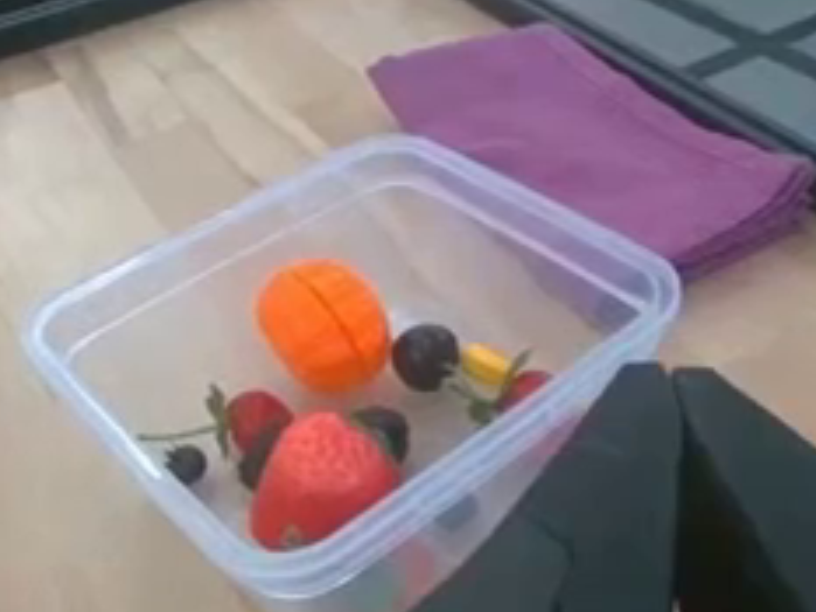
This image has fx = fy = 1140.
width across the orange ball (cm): 4.0
